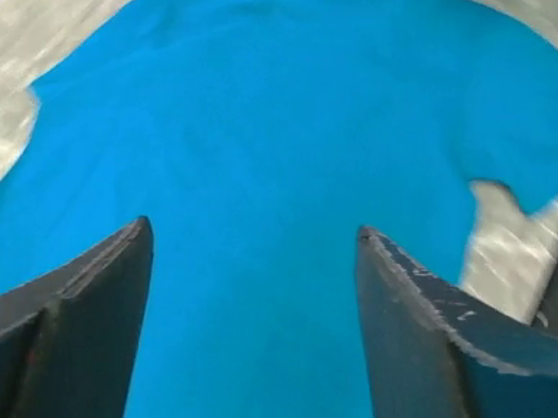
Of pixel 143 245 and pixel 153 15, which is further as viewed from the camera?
pixel 153 15

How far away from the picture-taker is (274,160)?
52.4cm

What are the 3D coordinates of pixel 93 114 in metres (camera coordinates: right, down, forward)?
(-0.192, -0.098, 0.576)

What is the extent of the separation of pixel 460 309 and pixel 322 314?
365 mm

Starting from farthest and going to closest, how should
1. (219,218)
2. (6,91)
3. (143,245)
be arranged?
(6,91), (219,218), (143,245)

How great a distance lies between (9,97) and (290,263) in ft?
1.226

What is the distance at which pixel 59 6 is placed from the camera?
2.204 ft

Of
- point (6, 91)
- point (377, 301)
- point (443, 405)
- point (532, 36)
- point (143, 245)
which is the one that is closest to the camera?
point (443, 405)

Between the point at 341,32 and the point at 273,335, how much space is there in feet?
1.070

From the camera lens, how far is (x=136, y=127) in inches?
22.13

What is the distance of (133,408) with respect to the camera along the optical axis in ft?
1.426

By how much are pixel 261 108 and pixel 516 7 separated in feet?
0.965

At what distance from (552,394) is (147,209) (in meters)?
0.489

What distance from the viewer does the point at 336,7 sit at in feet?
1.993

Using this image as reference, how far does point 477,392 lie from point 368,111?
493 mm

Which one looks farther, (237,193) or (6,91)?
(6,91)

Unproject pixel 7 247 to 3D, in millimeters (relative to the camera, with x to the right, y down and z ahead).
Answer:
(-247, 35, 514)

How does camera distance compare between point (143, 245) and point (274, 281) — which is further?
point (274, 281)

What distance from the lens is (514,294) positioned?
1.451 ft

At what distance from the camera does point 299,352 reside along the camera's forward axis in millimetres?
439

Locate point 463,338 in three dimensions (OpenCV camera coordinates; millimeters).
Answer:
(25, 17, 77)

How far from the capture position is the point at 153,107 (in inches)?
22.51

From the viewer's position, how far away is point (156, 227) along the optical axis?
1.657 ft
